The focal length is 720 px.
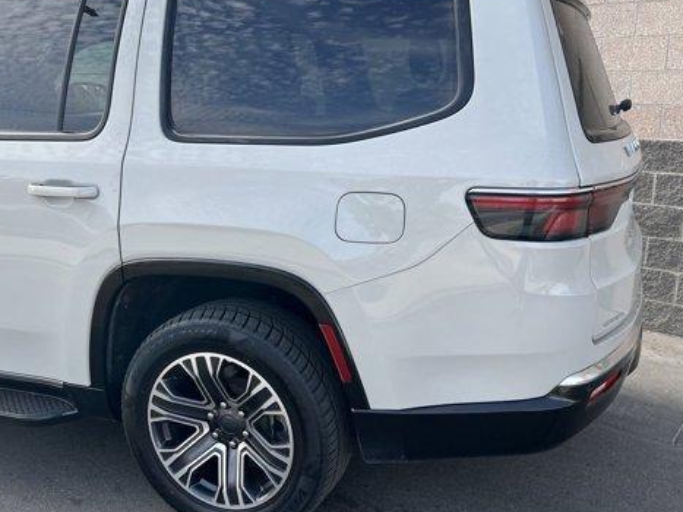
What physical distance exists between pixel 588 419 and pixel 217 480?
1.42m

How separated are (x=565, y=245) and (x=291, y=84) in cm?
106

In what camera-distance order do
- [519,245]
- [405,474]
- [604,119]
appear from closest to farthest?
[519,245]
[604,119]
[405,474]

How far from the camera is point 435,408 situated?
2.36 metres

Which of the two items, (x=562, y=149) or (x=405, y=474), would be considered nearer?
(x=562, y=149)

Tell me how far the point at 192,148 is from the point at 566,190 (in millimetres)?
1273

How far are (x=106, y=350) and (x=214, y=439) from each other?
1.75ft

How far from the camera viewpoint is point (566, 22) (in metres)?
2.47

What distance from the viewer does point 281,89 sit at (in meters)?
2.48

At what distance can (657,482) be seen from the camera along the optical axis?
10.1 ft

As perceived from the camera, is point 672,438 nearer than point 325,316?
No

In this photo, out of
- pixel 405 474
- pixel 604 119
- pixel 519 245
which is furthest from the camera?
pixel 405 474

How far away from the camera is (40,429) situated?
363 centimetres

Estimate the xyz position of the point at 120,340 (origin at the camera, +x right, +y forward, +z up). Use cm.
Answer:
(-85, 282, -32)

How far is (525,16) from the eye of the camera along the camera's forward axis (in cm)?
224

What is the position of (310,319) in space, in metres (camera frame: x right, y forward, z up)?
(-0.11, 2.61, -0.23)

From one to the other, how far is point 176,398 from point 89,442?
100 cm

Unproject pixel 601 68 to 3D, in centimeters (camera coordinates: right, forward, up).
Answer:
(105, 285, 76)

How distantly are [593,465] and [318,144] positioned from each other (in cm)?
199

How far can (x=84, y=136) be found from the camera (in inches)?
107

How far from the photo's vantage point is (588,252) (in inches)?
88.0

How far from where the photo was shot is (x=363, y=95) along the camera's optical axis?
7.80 feet

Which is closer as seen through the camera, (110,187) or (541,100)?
(541,100)
